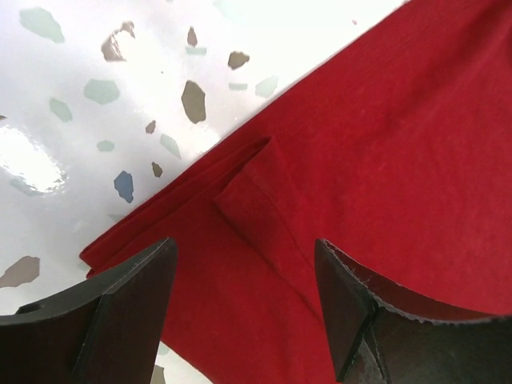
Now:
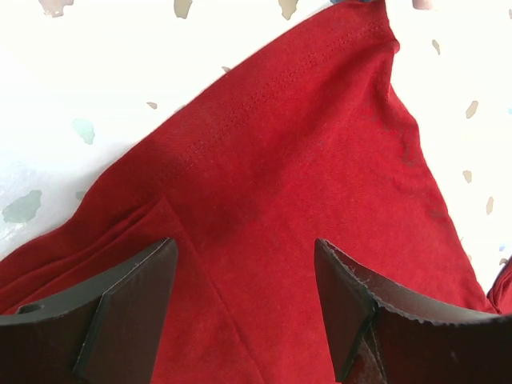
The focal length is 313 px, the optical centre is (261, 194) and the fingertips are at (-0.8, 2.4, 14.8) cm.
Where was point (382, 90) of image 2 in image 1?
out of view
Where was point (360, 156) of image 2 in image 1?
[495, 93]
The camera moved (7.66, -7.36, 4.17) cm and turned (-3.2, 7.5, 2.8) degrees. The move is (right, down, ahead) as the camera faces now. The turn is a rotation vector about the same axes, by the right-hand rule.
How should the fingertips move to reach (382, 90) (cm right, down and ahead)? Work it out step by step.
Match in image 1: out of view, so can't triangulate
Depth ≈ 20.3 cm
Right of the camera ≈ 8.0 cm
Down from the camera ≈ -6.8 cm
From the fingertips = (right, down, depth) − fingertips = (8.0, -6.8, 20.3) − (-0.8, 2.4, 14.8) = (8.8, -9.2, 5.5) cm
If I closed now, would that point be between the fingertips? no
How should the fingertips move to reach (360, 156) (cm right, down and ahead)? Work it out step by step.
Match in image 1: (495, 93)
Lens distortion: small
Without the rotation = (495, 93) rotated by (3.2, -7.5, -2.8) degrees = (435, 73)
Parallax in y = 73 − 156 = -83 px
Pixels from centre = 73 − 194 = -121 px
Depth = (focal length × move down − pixels from centre × move ahead) / parallax = (313 × (-7.36) − (-121) × 4.17) / (-83) = (-2303.68 − (-504.57)) / (-83) = -1799.11 / (-83) = 21.7 cm
Right of the camera = (x − centre x) × depth / focal length = (360 − 261) × 21.7 / 313 = 6.9 cm
Down from the camera = (y − centre y) × depth / focal length = (156 − 194) × 21.7 / 313 = -2.6 cm
From the fingertips = (right, down, depth) − fingertips = (6.9, -2.6, 21.7) − (-0.8, 2.4, 14.8) = (7.7, -5.0, 6.9) cm
If I closed now, would that point be between the fingertips? no
